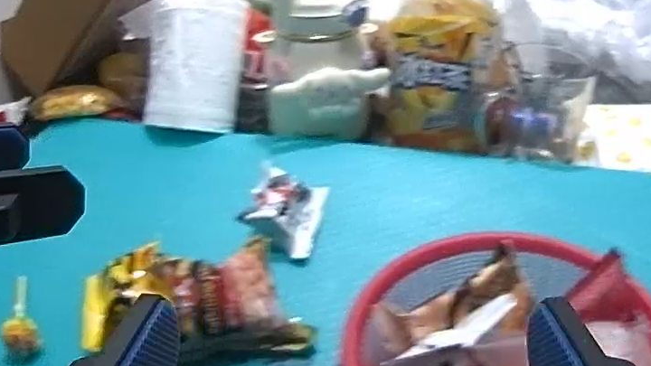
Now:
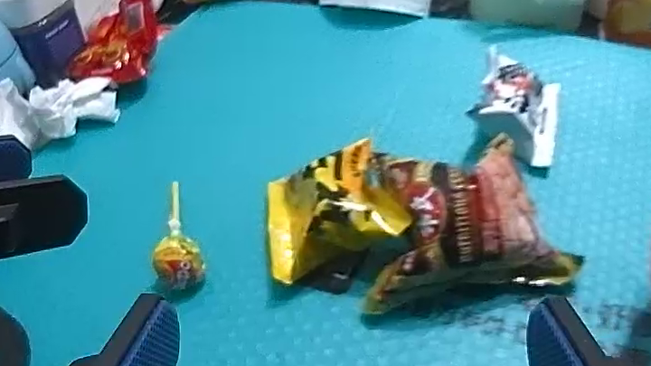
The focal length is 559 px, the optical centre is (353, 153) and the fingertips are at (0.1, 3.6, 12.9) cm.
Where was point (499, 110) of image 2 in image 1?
[261, 215]
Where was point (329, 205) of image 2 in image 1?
[118, 294]
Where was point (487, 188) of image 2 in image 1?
[229, 278]
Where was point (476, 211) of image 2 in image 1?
[219, 296]
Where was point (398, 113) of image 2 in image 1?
[189, 219]
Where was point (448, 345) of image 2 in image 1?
out of view
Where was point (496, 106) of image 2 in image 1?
[261, 211]
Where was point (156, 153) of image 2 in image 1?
[5, 253]
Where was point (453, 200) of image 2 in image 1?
[202, 288]
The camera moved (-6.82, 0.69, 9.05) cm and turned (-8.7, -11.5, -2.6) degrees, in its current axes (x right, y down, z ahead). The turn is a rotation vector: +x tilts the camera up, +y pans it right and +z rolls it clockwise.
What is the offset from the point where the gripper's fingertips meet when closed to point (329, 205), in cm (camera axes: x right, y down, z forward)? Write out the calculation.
Match in image 1: (118, 294)
Lens distortion: too large to triangulate
Estimated depth ≈ 24.8 cm
Right of the camera = (x − centre x) × depth / focal length = (329 − 353) × 24.8 / 559 = -1.1 cm
Down from the camera = (y − centre y) × depth / focal length = (205 − 153) × 24.8 / 559 = 2.3 cm
Offset = (right, down, depth) − fingertips = (-1.1, 2.3, 24.8) − (0.1, 3.6, 12.9) = (-1.2, -1.3, 11.9) cm
If I closed now, would that point be between the fingertips? no
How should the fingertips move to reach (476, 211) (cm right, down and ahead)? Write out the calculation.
Match in image 1: (219, 296)
Lens distortion: too large to triangulate
Estimated depth ≈ 23.2 cm
Right of the camera = (x − centre x) × depth / focal length = (476 − 353) × 23.2 / 559 = 5.1 cm
Down from the camera = (y − centre y) × depth / focal length = (211 − 153) × 23.2 / 559 = 2.4 cm
Offset = (right, down, depth) − fingertips = (5.1, 2.4, 23.2) − (0.1, 3.6, 12.9) = (5.0, -1.2, 10.3) cm
If I closed now, would that point be between the fingertips? no
